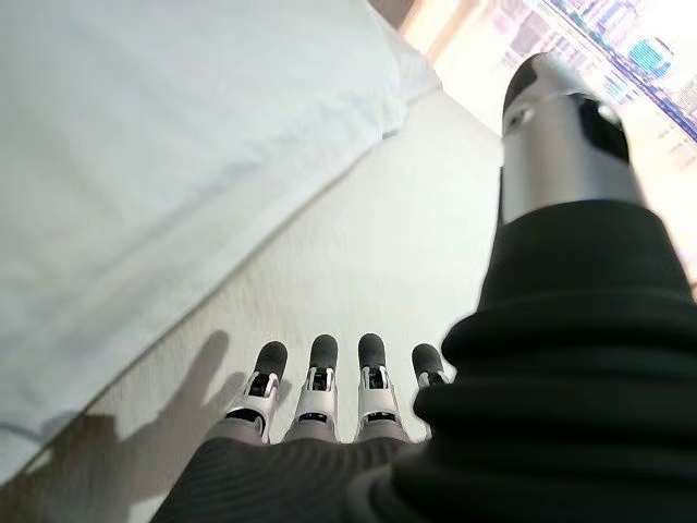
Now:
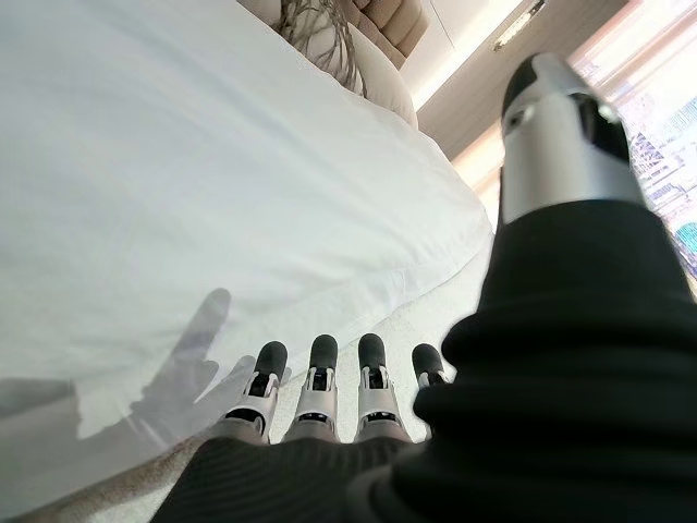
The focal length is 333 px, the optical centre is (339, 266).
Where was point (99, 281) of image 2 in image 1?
[64, 34]
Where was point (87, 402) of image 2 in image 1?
[85, 89]
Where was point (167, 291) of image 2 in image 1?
[113, 40]
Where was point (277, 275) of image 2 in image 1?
[197, 37]
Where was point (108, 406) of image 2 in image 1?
[99, 92]
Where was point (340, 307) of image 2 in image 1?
[259, 66]
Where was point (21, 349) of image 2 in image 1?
[31, 63]
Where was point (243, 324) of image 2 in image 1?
[178, 61]
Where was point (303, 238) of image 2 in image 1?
[214, 18]
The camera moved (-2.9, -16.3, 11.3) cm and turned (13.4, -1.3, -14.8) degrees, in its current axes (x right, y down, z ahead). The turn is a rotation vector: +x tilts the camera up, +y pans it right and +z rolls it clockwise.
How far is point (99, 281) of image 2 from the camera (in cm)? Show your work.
Match in image 1: (64, 34)
Lens distortion: small
With the camera's turn undone = (64, 34) rotated by (-13.4, 1.3, 14.8) degrees = (161, 87)
Parallax in y = 87 − 281 = -194 px
Pixels from centre = 87 − 266 = -179 px
Depth = (focal length × move down − pixels from centre × move ahead) ÷ parallax = (333 × (-16.3) − (-179) × 11.3) ÷ (-194) = (-5427.9 − (-2022.7)) ÷ (-194) = -3405.2 ÷ (-194) = 17.6 cm
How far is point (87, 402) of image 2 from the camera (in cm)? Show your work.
Match in image 1: (85, 89)
Lens distortion: small
With the camera's turn undone = (85, 89) rotated by (-13.4, 1.3, 14.8) degrees = (160, 131)
Parallax in y = 131 − 402 = -271 px
Pixels from centre = 131 − 266 = -135 px
Depth = (focal length × move down − pixels from centre × move ahead) ÷ parallax = (333 × (-16.3) − (-135) × 11.3) ÷ (-271) = (-5427.9 − (-1525.5)) ÷ (-271) = -3902.4 ÷ (-271) = 14.4 cm
